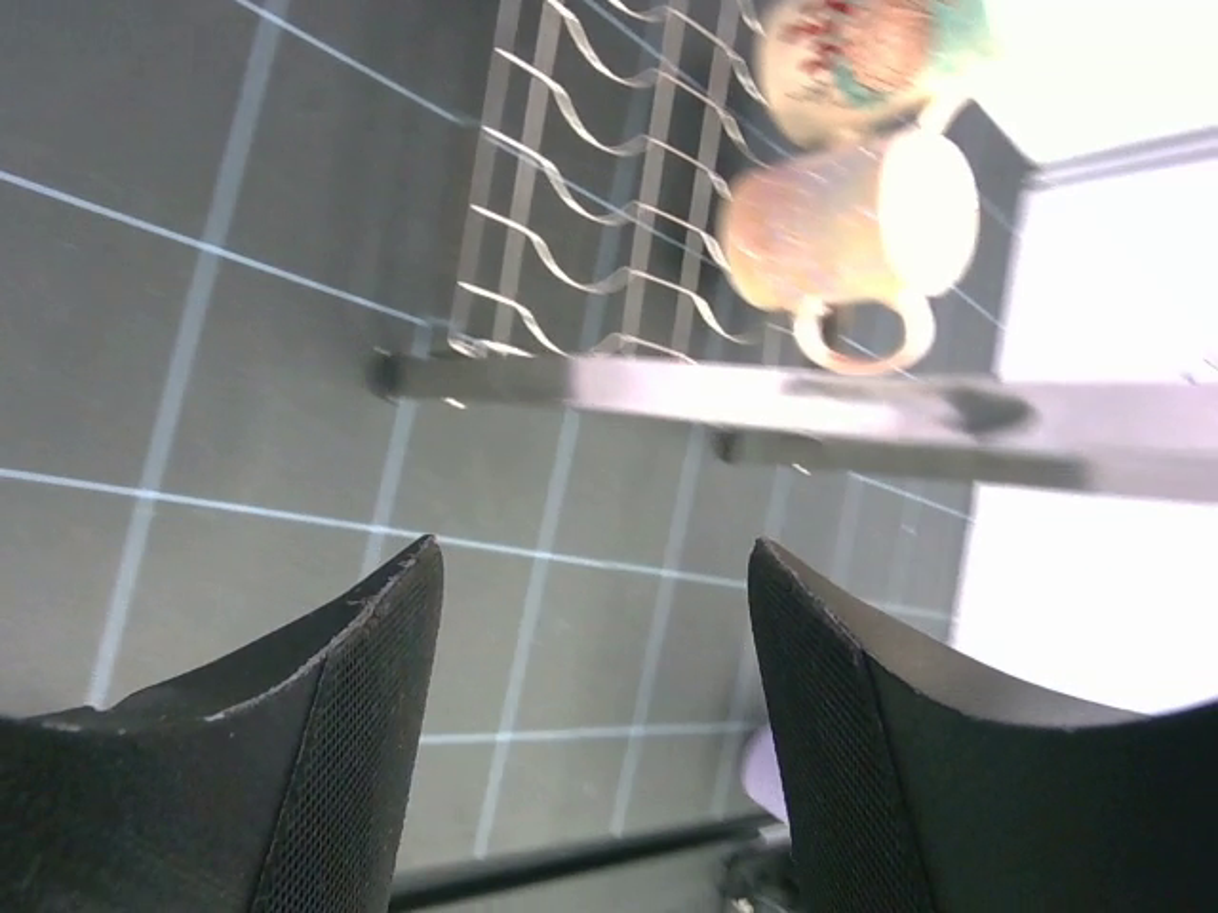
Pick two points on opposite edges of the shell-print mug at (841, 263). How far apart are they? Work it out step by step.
Real size ≈ 13.5 cm
Edges: (737, 290), (977, 230)
Size in the image = √((977 − 737)² + (290 − 230)²) = 247 px
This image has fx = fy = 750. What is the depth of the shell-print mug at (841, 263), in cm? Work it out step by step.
Distance = focal length × real size / size in the image = 750 × 13.5 / 247 = 41.0 cm
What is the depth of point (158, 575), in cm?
31.5
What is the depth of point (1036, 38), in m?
0.683
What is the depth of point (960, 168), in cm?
39.4
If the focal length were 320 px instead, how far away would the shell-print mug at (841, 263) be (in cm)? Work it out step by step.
Distance = focal length × real size / size in the image = 320 × 13.5 / 247 = 17.5 cm
